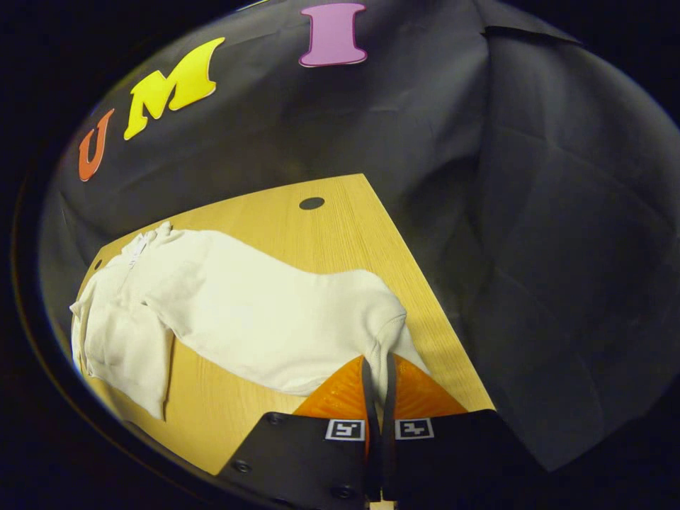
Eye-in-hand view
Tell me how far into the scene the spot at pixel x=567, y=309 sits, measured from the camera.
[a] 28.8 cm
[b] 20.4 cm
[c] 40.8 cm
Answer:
[a] 28.8 cm
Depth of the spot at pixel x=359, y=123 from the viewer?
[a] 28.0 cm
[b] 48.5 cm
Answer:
[b] 48.5 cm
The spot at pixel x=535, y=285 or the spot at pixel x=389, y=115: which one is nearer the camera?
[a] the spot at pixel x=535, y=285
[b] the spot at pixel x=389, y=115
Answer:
[a] the spot at pixel x=535, y=285
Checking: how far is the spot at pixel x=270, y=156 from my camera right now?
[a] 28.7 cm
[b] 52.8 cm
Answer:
[b] 52.8 cm
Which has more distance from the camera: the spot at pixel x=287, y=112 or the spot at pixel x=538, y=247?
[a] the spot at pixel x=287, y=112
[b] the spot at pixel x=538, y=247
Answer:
[a] the spot at pixel x=287, y=112
